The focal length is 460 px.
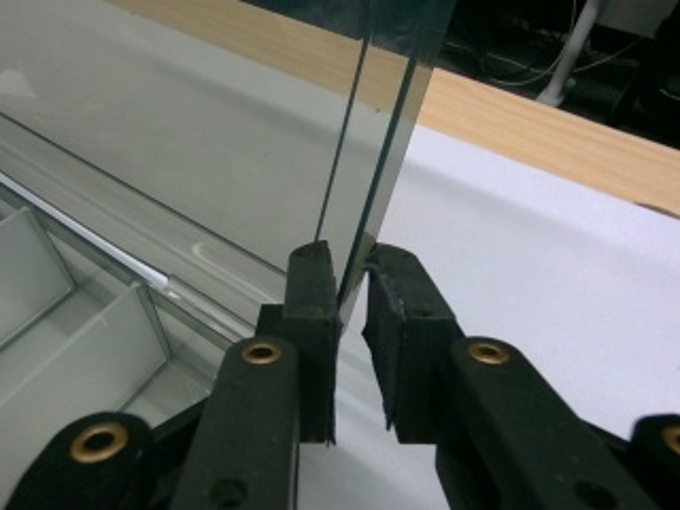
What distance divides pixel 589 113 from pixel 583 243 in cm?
143.0

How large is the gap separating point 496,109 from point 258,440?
286 mm

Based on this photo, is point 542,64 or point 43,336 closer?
point 43,336

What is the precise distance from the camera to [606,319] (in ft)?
0.560

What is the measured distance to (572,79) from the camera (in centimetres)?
151.5

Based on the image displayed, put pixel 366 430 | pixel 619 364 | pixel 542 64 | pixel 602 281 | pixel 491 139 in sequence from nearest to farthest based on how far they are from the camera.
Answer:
pixel 366 430
pixel 619 364
pixel 602 281
pixel 491 139
pixel 542 64

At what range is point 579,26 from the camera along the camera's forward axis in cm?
128.6

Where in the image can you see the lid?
(381, 137)

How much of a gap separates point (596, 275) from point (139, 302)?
16.4 centimetres

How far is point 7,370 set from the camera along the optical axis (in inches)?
5.53

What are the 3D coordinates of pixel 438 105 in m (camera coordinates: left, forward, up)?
(-0.061, 0.295, 0.094)

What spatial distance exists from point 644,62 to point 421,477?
3.176 ft

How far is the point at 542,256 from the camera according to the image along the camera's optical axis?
7.40 inches

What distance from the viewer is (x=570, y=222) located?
20.1 centimetres

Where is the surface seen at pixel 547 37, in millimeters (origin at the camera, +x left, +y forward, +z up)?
(-712, 1636, 754)

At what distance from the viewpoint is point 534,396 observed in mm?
62

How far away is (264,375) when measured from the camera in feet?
0.212

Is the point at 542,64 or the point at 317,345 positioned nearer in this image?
the point at 317,345
